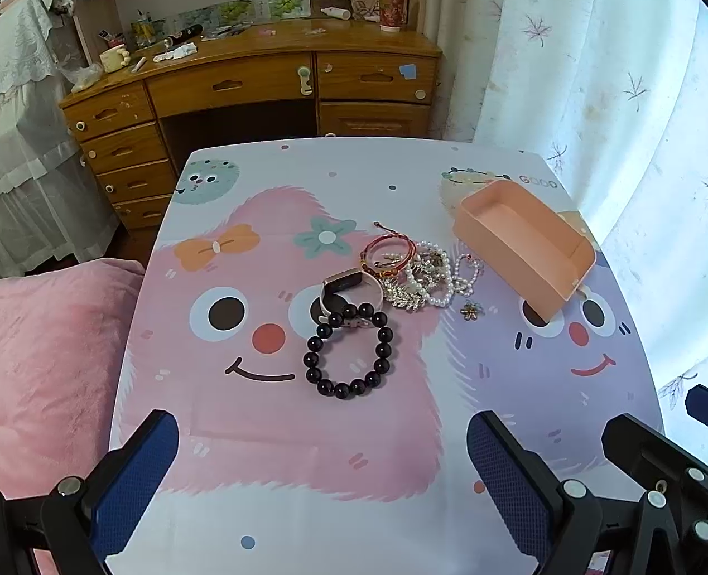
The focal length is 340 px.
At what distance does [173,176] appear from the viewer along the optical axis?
1033 mm

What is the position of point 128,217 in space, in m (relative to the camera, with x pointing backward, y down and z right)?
(-1.139, -0.300, -0.886)

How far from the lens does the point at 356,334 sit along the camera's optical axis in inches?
13.64

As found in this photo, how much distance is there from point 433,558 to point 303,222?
404 millimetres

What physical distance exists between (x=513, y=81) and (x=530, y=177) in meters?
0.202

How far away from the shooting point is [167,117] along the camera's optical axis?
2.868 feet

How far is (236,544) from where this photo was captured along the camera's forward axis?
0.222m

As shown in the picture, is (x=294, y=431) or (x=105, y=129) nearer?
(x=294, y=431)

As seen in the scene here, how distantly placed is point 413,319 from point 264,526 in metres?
0.251

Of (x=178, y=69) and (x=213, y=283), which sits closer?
(x=213, y=283)

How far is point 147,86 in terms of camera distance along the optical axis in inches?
29.27

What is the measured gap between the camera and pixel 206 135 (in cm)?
112.1

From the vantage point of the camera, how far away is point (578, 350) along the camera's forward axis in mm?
347

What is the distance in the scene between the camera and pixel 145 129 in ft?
2.827

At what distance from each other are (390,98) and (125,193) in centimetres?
98.2

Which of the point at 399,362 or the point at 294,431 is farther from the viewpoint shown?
the point at 399,362

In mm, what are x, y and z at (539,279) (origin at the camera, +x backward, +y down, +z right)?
(-347, -13, 209)
